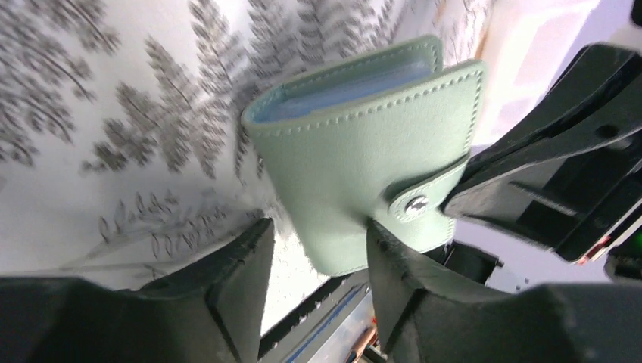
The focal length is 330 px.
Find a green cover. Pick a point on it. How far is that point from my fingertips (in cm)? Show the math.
Where the fingertips would meet: at (317, 226), depth ≈ 14.9 cm
Green cover: at (373, 153), depth ≈ 11.1 cm
Forward = object depth - fingertip depth = 11.1 - 14.9 = -3.8 cm
Right of the fingertips ≈ 2.0 cm
Down from the fingertips ≈ -3.0 cm
Straight-line distance = √(forward² + right² + down²) = √((-3.8)² + 2.0² + (-3.0)²) = 5.2 cm
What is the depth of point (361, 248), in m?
0.151
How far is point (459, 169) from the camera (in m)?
0.131
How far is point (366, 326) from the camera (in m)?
0.773
